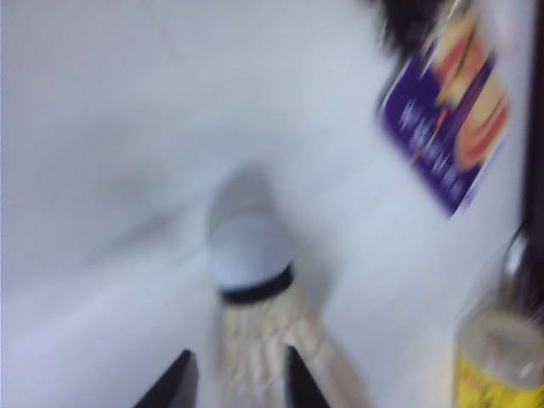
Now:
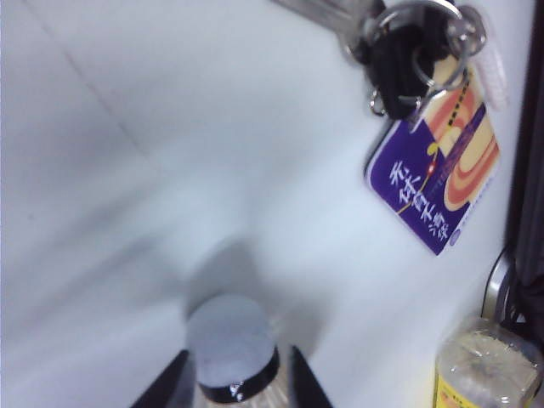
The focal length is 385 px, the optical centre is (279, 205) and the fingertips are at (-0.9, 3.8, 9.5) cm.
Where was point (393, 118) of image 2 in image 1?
[405, 56]
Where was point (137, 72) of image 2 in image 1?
out of view
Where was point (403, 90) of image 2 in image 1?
[415, 13]
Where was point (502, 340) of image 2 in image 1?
[520, 317]
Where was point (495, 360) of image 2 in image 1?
[512, 337]
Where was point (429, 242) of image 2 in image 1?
[442, 199]
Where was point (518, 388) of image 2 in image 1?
[537, 362]
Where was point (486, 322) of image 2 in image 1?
[504, 301]
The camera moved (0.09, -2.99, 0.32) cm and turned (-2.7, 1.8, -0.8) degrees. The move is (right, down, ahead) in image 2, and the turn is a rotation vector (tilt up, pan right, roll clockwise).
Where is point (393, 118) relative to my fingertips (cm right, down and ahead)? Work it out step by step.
In image 1: (405, 56)
Lens distortion: small
Without the rotation = (405, 56) rotated by (2.7, -1.8, 0.8) degrees = (396, 38)
Parallax in y = 38 - 118 = -80 px
Pixels from centre = 38 - 205 = -167 px
Depth = (focal length * move down - pixels from centre * move ahead) / parallax = (385 * (-2.99) - (-167) * 0.32) / (-80) = (-1151.15 - (-53.44)) / (-80) = -1097.71 / (-80) = 13.7 cm
Right of the camera = (x - centre x) * depth / focal length = (393 - 279) * 13.7 / 385 = 4.1 cm
Down from the camera = (y - centre y) * depth / focal length = (118 - 205) * 13.7 / 385 = -3.1 cm
Offset = (right, down, depth) - fingertips = (4.1, -3.1, 13.7) - (-0.9, 3.8, 9.5) = (5.0, -6.9, 4.2) cm
Would the fingertips close on that exact spot? no
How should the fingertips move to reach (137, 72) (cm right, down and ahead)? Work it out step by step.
In image 1: out of view, so can't triangulate
Depth by eye ~ 8.4 cm
Right of the camera = (x - centre x) * depth / focal length = (137 - 279) * 8.4 / 385 = -3.1 cm
Down from the camera = (y - centre y) * depth / focal length = (72 - 205) * 8.4 / 385 = -2.9 cm
Offset = (right, down, depth) - fingertips = (-3.1, -2.9, 8.4) - (-0.9, 3.8, 9.5) = (-2.2, -6.7, -1.1) cm
Would the fingertips close on that exact spot? no
